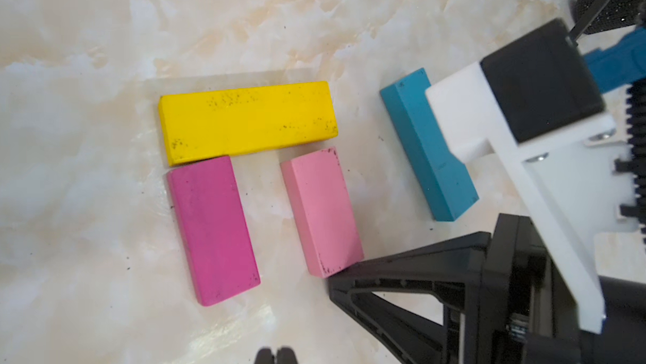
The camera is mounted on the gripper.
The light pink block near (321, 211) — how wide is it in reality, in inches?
Approximately 1.2 in

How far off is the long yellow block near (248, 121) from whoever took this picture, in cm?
Approximately 17.3 cm

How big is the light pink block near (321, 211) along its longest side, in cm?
Approximately 5.9 cm

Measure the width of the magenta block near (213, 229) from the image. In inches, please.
Approximately 1.2 in

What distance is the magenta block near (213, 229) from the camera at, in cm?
Approximately 16.2 cm

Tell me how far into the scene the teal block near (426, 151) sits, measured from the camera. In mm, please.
Approximately 219 mm

